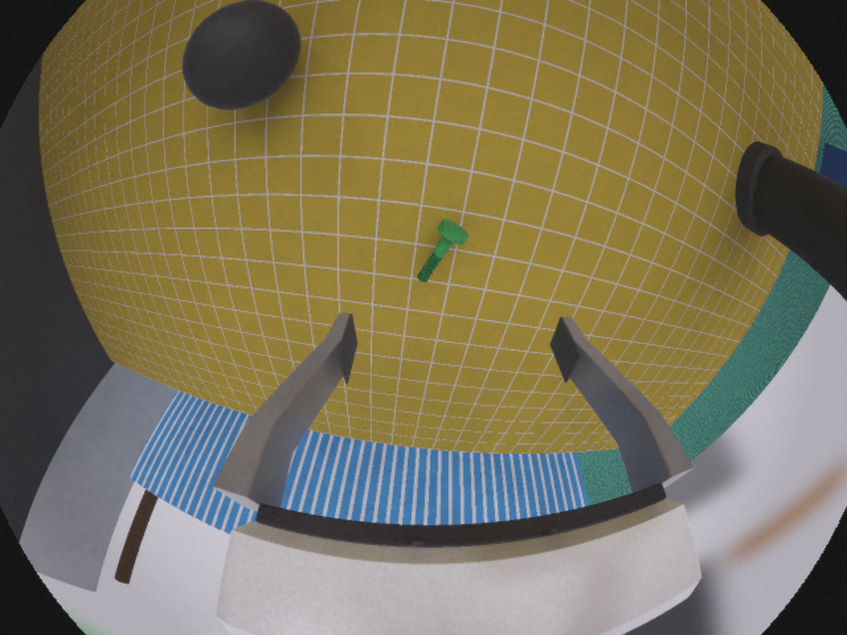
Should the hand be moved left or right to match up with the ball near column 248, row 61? Looks like left.
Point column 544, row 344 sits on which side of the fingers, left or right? Confirmed: right.
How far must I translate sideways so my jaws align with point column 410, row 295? I'd say 1.0 inches left.
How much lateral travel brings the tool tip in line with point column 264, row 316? My estimate is 6.3 inches left.
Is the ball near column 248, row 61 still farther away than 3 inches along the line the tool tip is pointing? no
